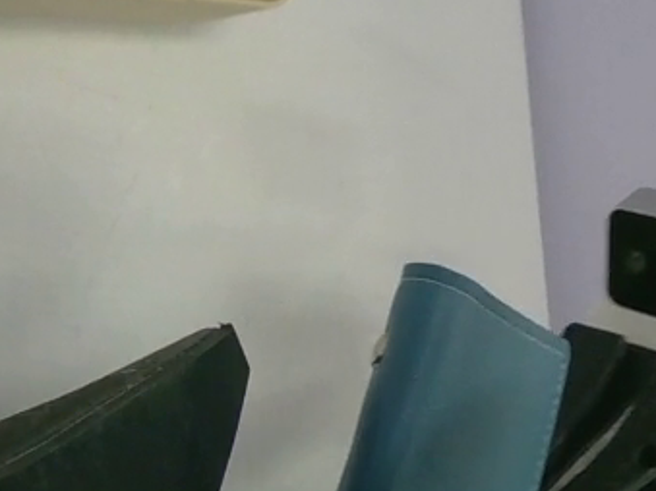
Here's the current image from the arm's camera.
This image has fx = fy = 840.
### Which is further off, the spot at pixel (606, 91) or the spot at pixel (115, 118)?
spot at pixel (606, 91)

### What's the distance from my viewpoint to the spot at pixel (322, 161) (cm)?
44.7

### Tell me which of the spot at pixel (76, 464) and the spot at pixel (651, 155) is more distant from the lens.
spot at pixel (651, 155)

